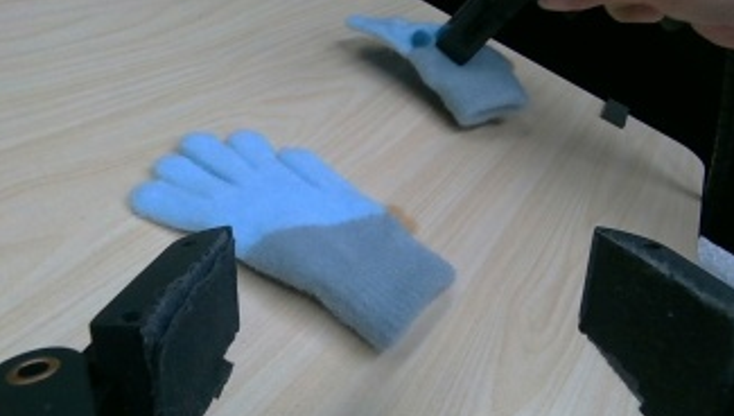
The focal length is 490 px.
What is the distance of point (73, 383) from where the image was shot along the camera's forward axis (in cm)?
6.0

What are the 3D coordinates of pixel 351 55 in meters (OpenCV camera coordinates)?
(-0.011, -0.109, 0.356)

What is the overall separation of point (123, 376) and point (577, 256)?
0.811 feet

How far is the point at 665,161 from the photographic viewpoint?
15.13 inches

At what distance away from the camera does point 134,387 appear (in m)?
0.065

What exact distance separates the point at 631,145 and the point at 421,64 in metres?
0.192

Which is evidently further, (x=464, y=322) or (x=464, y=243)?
(x=464, y=243)

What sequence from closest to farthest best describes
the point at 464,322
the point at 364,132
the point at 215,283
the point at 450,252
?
the point at 215,283 → the point at 464,322 → the point at 450,252 → the point at 364,132

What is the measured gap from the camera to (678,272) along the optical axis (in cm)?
7.7

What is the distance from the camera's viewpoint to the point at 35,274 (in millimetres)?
167

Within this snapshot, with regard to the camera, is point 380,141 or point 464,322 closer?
point 464,322

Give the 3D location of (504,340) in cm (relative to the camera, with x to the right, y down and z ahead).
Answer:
(5.9, 5.6, 20.7)

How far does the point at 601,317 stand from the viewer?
9.2cm

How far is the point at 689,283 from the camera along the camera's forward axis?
0.242 ft

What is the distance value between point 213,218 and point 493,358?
12.7cm

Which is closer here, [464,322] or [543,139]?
[464,322]

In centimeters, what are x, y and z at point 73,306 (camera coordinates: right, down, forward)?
(-9.9, 3.3, 16.3)

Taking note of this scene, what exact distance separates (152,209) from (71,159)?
47mm

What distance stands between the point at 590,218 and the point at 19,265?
0.286m

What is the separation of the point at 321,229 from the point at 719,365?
15.3 cm

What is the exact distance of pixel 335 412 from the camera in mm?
163

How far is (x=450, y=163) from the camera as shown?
0.962 ft

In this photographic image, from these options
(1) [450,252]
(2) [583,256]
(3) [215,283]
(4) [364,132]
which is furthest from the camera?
(4) [364,132]
